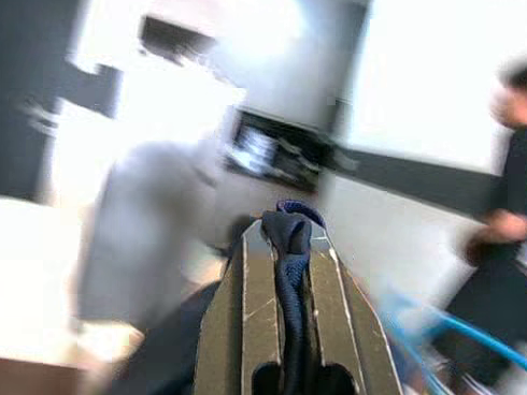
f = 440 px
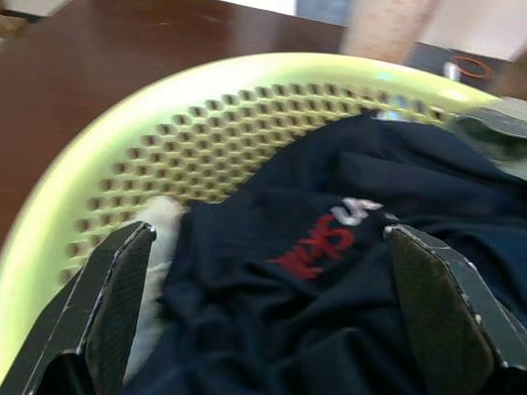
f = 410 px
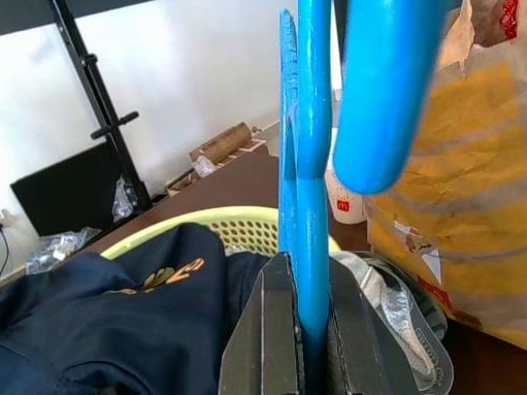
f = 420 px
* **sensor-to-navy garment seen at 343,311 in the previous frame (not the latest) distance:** 149 millimetres
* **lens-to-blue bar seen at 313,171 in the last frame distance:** 81 millimetres
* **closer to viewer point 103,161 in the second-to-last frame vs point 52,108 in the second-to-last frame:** Point 103,161 in the second-to-last frame
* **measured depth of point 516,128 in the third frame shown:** 245 millimetres
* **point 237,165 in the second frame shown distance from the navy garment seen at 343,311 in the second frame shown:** 131 millimetres
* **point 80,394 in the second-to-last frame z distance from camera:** 69 millimetres
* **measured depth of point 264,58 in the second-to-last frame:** 246 millimetres
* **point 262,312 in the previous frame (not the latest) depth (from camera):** 167 millimetres
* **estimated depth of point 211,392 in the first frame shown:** 64 millimetres
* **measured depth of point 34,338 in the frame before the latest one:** 67 millimetres
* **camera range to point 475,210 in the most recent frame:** 274 millimetres
